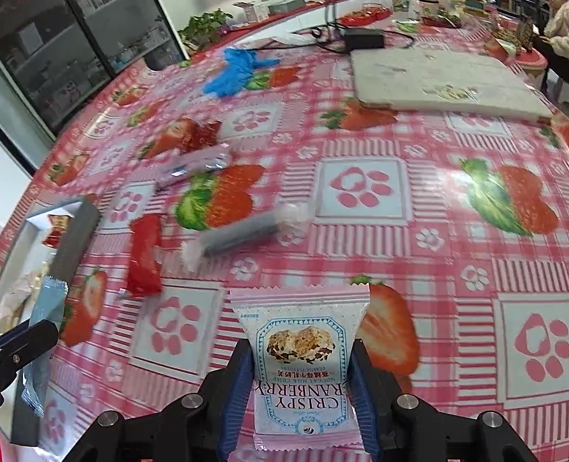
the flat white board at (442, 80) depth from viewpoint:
0.275m
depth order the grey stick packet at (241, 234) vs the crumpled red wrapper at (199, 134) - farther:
the crumpled red wrapper
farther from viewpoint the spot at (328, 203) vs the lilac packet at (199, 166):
the lilac packet at (199, 166)
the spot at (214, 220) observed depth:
0.233m
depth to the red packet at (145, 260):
0.209m
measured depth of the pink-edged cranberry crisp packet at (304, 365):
0.097m
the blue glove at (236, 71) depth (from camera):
0.403m
